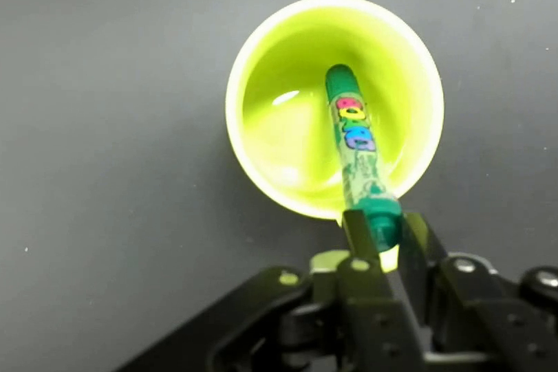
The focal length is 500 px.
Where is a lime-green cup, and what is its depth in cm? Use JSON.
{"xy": [330, 31], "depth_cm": 22.2}
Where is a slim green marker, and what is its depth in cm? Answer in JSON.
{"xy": [370, 197], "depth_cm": 17.8}
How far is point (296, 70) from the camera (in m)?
0.27
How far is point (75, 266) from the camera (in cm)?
28.1
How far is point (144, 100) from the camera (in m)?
0.28
